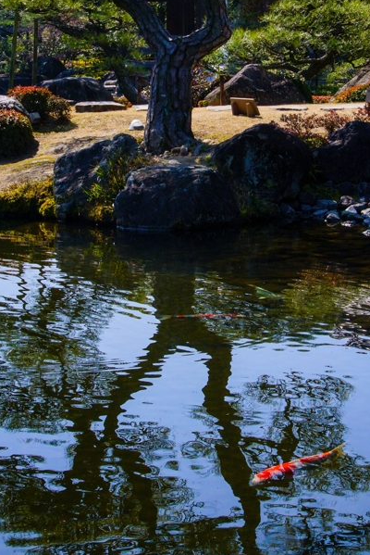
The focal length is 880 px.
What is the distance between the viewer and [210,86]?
21.8 metres

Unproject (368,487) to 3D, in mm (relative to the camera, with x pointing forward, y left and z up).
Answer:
(4592, -954, -1090)

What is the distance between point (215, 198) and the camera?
12.8 meters

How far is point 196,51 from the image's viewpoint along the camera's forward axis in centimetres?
1495

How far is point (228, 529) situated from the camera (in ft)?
13.8

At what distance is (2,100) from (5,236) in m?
6.75

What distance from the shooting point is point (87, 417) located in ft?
18.4

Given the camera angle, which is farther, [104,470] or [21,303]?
[21,303]

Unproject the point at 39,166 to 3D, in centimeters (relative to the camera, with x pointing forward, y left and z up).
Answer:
(1583, 260, 198)

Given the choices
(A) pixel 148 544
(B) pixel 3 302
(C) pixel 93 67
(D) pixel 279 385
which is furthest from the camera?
(C) pixel 93 67

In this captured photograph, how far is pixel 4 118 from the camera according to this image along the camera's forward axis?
674 inches

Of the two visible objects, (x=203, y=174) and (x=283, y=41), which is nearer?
(x=203, y=174)

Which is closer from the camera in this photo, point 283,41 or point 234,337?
point 234,337

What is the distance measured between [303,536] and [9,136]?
46.1ft

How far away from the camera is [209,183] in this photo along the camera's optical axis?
42.0 ft

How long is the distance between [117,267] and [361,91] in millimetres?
11125

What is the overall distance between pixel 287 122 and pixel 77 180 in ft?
13.2

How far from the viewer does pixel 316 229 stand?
12.6 meters

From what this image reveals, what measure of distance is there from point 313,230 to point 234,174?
170 centimetres

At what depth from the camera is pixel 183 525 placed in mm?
4246

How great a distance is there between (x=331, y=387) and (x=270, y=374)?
509 millimetres

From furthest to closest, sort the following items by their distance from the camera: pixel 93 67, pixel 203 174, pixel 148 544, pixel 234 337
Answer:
1. pixel 93 67
2. pixel 203 174
3. pixel 234 337
4. pixel 148 544

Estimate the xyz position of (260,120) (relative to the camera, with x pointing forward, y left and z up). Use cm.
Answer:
(1669, -143, 298)
